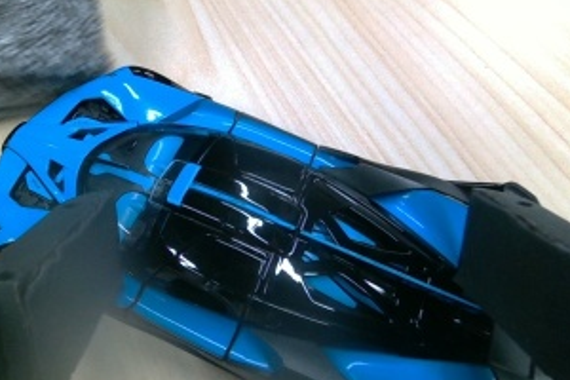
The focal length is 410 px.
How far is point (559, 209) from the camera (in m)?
0.14
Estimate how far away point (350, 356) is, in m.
0.08
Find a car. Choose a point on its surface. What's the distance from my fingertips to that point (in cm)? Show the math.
Where the fingertips would meet: at (286, 211), depth: about 11.2 cm
Car: at (289, 240), depth: about 8.5 cm
Forward = object depth - fingertip depth = 8.5 - 11.2 = -2.7 cm
Right of the fingertips: about -0.2 cm
Down from the fingertips: about 0.4 cm
Distance = sqrt(forward^2 + right^2 + down^2) = sqrt((-2.7)^2 + (-0.2)^2 + 0.4^2) = 2.7 cm
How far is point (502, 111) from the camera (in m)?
0.15
